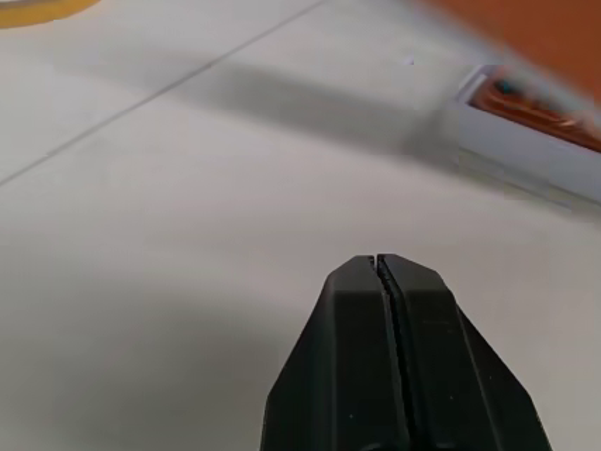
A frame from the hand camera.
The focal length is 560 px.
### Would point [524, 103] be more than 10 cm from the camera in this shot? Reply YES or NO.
YES

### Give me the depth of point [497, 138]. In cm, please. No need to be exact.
23 cm

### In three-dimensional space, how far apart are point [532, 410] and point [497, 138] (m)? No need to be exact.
0.19 m

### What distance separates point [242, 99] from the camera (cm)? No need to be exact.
27 cm

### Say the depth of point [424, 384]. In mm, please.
62 mm

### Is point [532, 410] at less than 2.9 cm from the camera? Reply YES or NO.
NO

